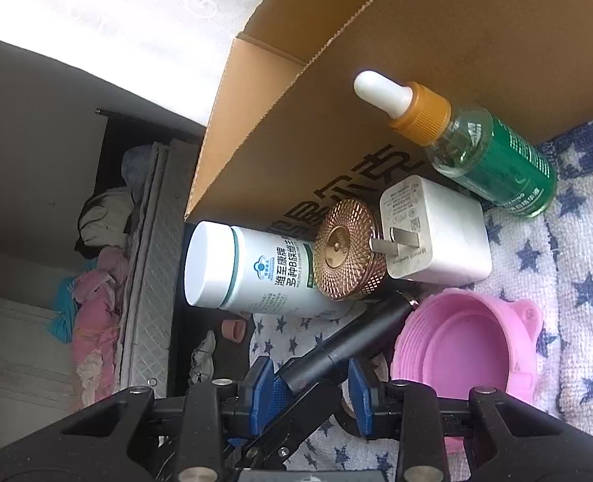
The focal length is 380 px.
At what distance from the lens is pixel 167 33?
0.467 m

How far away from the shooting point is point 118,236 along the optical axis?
2169 mm

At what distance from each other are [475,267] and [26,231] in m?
3.924

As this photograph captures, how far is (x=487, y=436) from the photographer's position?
0.062 meters

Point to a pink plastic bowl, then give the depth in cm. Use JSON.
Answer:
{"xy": [459, 350], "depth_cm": 15.7}

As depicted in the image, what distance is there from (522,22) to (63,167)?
289.5cm

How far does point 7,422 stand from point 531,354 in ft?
13.193

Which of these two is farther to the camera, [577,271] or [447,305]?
[447,305]

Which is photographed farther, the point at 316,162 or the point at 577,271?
the point at 316,162

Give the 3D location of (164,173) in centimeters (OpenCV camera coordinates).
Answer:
(-70.9, -36.9, 197.4)

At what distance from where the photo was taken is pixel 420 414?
0.075 meters

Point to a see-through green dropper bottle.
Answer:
(485,153)

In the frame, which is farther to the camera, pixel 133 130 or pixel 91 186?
pixel 91 186

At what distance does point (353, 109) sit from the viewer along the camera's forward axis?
143mm

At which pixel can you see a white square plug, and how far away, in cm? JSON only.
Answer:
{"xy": [439, 231], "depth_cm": 14.3}

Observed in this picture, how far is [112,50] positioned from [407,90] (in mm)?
459

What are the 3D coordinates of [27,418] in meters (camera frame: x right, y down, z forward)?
(-2.540, 1.575, 2.665)

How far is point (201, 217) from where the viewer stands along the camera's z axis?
0.813 ft

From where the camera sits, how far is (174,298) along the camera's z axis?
5.803 feet

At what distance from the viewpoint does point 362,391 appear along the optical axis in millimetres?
97
